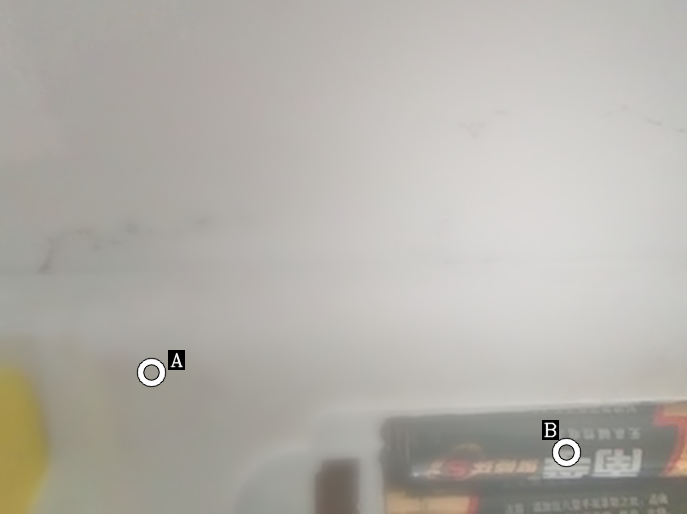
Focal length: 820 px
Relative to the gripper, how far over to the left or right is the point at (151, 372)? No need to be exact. Left 1 inch
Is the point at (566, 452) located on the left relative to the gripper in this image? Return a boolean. False
